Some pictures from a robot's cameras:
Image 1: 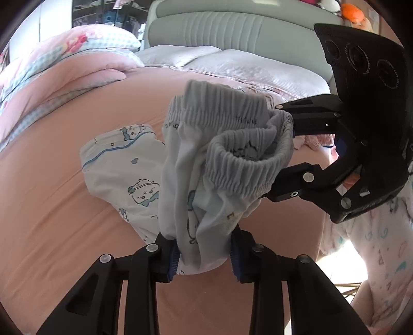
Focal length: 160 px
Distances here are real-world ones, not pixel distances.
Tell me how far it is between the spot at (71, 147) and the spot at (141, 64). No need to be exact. 55 cm
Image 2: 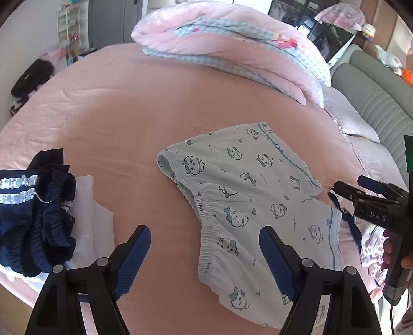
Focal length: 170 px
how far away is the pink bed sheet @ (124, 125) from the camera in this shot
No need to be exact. 35 cm
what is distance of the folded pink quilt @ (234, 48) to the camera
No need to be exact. 55 cm
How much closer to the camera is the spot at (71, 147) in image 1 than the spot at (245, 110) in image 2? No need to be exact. 25 cm
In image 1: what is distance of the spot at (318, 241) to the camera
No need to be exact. 15 cm
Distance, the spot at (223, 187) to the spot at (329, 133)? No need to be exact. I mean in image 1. 12 cm
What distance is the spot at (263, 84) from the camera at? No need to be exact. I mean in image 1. 47 cm
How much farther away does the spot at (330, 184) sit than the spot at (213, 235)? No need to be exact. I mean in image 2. 16 cm
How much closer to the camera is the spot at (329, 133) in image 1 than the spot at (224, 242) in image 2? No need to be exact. 11 cm
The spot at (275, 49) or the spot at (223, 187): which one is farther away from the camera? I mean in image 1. The spot at (275, 49)
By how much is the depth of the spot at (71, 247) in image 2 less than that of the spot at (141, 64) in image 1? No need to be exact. 45 cm
